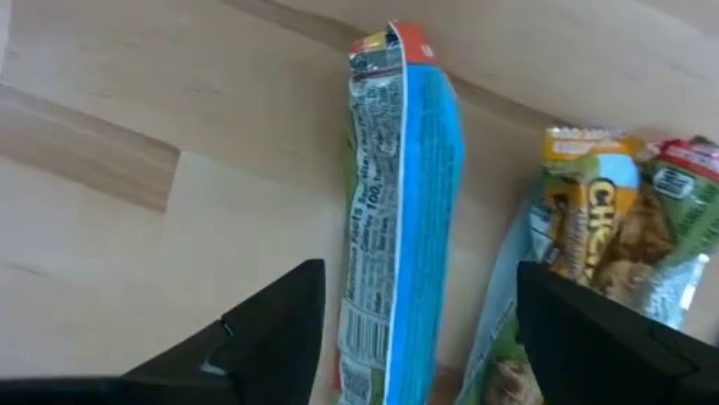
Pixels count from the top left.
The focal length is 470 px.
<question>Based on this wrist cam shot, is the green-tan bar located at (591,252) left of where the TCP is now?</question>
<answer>No.</answer>
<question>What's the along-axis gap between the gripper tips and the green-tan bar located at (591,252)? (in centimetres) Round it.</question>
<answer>2 cm.</answer>
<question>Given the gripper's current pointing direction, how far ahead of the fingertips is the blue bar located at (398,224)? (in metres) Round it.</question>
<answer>0.01 m.</answer>
